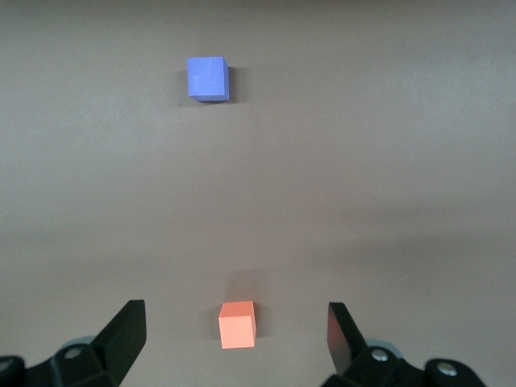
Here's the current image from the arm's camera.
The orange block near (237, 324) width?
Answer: Approximately 6.5 centimeters.
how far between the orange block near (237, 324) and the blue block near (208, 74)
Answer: Approximately 44.1 centimeters.
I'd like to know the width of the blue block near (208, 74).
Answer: Approximately 6.6 centimeters.
